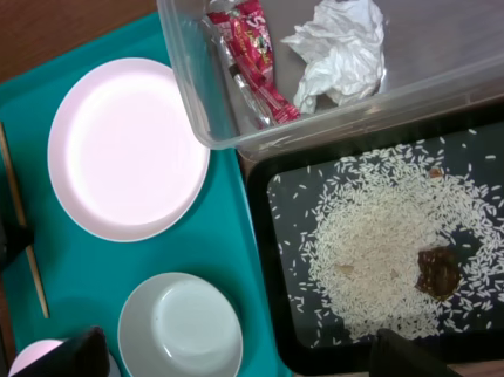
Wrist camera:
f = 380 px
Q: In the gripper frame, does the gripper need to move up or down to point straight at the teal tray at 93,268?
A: down
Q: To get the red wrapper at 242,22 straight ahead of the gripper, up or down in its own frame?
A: up
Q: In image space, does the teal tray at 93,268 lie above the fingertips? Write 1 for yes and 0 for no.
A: 1
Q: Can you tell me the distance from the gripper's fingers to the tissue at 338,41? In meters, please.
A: 0.275 meters
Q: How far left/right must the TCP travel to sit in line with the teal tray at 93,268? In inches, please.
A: 6.3 inches left
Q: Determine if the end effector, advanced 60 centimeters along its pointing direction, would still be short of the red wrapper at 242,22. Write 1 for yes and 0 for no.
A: 0
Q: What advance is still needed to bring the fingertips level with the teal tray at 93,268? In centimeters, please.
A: 27.9 centimeters
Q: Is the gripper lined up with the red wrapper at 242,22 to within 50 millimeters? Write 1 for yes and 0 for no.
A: 0
